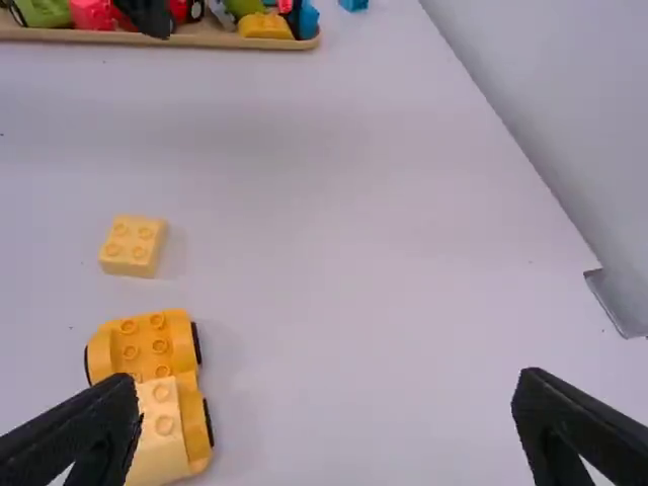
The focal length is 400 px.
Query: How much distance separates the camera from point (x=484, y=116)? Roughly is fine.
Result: 47 cm.
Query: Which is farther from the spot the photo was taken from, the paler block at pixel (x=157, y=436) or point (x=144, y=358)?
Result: Point (x=144, y=358).
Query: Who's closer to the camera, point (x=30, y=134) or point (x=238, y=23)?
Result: Point (x=30, y=134).
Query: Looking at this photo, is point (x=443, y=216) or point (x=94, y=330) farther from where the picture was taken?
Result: Point (x=443, y=216).
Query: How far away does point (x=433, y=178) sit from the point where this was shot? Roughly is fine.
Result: 39 cm.
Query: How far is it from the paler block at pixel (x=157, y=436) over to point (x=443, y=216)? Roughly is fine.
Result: 29 cm.
